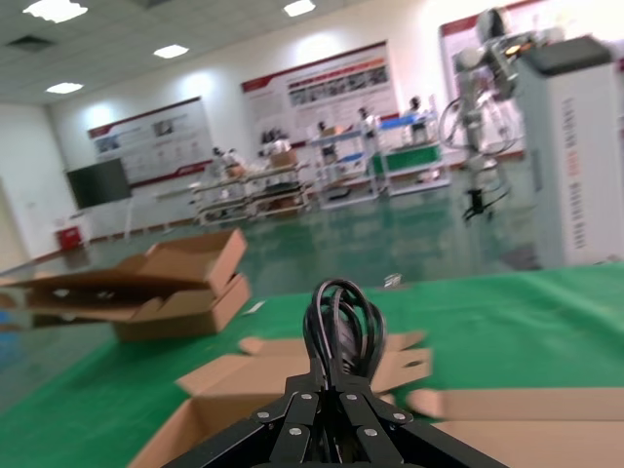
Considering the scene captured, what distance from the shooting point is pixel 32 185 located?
696.8cm

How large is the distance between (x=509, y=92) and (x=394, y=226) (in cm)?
263.0

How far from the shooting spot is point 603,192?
55.25 inches

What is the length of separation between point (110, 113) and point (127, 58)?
1.42 metres

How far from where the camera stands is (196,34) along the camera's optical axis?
20.553 ft

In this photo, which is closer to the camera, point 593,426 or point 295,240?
point 593,426

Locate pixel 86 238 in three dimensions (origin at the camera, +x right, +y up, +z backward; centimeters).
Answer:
(-458.8, -4.5, -763.8)

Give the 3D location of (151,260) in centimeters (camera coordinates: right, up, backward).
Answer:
(-31.1, -4.7, -72.9)

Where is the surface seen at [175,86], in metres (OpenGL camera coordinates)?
(-2.654, 2.863, -7.250)

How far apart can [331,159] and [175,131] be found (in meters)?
3.18

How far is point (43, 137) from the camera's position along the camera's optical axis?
7307mm

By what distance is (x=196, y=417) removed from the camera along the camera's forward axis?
45.0 cm

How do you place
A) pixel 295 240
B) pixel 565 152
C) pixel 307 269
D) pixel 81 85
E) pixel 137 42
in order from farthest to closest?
pixel 81 85, pixel 137 42, pixel 295 240, pixel 307 269, pixel 565 152

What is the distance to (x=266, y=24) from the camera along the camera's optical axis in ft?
21.32

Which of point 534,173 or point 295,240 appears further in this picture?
point 295,240

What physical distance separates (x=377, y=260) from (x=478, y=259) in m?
0.83

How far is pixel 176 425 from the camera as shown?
422 millimetres

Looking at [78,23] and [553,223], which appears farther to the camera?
[78,23]

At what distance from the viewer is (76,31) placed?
211.10 inches

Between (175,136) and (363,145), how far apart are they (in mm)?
3659

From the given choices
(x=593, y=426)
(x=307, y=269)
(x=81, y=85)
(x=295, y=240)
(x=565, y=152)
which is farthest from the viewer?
(x=81, y=85)

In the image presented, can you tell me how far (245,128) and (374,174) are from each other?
9.153 ft

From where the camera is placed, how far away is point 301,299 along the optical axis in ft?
2.64
